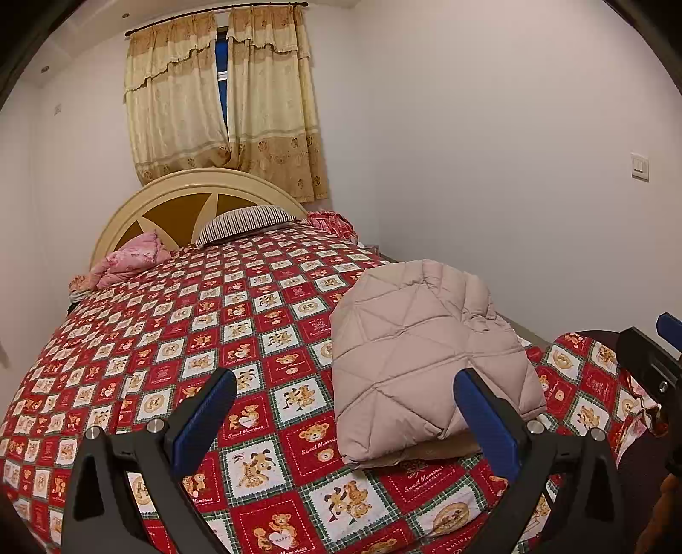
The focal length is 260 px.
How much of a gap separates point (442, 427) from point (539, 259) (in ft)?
3.597

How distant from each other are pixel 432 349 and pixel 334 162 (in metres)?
1.909

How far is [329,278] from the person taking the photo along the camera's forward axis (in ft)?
2.575

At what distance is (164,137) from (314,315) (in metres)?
1.743

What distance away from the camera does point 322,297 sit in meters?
0.675

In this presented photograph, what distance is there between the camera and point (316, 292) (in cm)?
69.9

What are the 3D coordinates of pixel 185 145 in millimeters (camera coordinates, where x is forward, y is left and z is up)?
(1356, 1090, 1004)

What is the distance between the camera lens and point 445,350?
0.870 ft

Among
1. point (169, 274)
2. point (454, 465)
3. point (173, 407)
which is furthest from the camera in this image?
point (169, 274)

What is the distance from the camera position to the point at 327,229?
1.674 metres

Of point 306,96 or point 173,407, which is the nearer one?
point 173,407

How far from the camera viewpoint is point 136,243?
126.0cm

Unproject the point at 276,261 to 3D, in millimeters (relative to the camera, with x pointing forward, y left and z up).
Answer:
(994, 256, 110)

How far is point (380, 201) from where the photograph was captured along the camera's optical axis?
2.011 meters

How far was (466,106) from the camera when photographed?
3.128 feet

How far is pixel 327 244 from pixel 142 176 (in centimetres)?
146.1

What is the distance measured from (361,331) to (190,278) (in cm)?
86.8

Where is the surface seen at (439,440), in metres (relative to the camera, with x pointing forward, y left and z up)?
(0.220, -0.099, -0.154)

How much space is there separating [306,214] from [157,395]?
66.49 inches

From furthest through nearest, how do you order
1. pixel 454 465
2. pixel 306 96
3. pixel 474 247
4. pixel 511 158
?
1. pixel 306 96
2. pixel 474 247
3. pixel 511 158
4. pixel 454 465

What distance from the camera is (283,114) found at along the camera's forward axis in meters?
1.532

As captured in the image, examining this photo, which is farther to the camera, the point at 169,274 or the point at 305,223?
the point at 305,223

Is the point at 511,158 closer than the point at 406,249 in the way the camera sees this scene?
Yes
